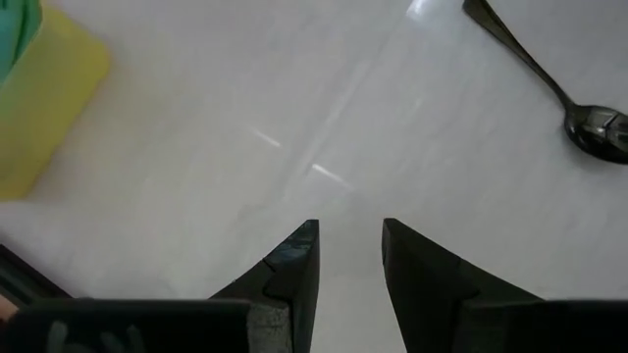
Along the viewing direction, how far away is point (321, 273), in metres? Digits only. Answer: 0.256
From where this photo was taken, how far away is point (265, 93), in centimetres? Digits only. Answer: 27.2
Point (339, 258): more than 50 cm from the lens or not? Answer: No.
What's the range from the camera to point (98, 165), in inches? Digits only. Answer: 11.4
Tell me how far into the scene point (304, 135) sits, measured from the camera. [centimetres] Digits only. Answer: 26.5
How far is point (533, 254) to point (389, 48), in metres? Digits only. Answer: 0.195
